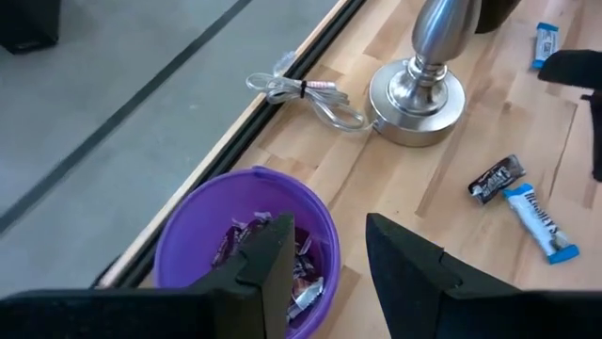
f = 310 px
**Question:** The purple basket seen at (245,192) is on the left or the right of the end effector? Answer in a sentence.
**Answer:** With the gripper as reference, the purple basket seen at (245,192) sits to the left.

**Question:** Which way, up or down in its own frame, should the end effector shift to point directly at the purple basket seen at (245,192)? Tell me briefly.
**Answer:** Move the gripper down.

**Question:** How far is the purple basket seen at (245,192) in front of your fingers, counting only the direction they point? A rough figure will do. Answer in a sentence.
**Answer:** The purple basket seen at (245,192) lies ahead of the gripper tips, along the gripper axis, by 17 cm.

